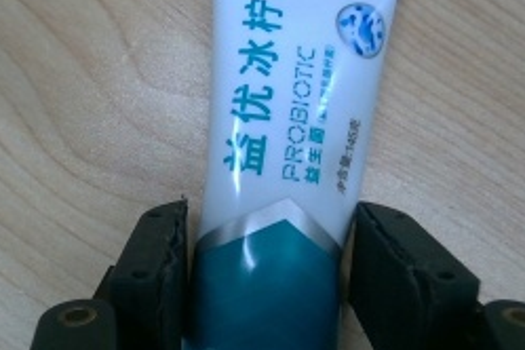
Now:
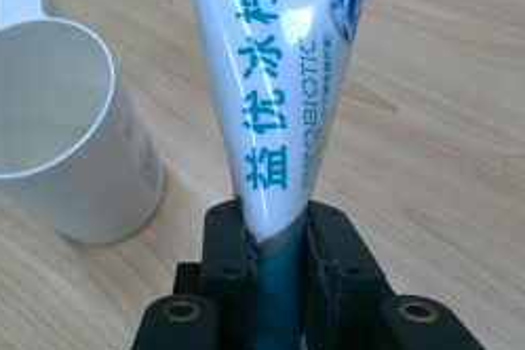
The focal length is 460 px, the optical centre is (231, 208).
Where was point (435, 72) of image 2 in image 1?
out of view
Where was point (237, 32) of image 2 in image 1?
moved
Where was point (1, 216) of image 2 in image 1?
out of view
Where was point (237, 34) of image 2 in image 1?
moved
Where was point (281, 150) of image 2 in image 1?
moved
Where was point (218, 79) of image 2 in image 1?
moved
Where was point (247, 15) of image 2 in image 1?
moved
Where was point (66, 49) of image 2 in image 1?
out of view
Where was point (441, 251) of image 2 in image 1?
out of view
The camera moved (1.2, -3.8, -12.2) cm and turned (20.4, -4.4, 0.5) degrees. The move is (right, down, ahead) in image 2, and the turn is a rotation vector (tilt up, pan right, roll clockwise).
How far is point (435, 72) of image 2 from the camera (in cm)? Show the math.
In image 1: out of view, so can't triangulate
Depth ≈ 27.3 cm
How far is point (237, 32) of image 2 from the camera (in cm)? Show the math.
In image 1: it moved, so can't triangulate
Depth ≈ 8.1 cm
